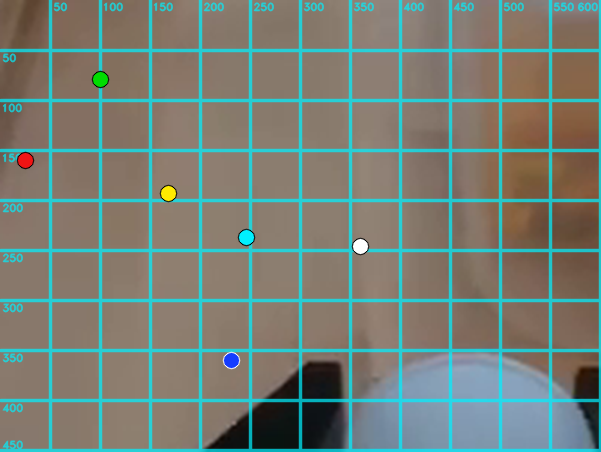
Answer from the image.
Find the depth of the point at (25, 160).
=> 24.1 cm
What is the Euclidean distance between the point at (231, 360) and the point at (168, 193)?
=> 5.3 cm
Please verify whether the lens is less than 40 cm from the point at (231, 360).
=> Yes
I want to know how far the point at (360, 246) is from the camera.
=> 20.7 cm
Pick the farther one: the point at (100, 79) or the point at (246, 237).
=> The point at (100, 79)
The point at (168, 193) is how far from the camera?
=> 22.7 cm
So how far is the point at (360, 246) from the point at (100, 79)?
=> 9.6 cm
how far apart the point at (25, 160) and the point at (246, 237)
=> 6.4 cm
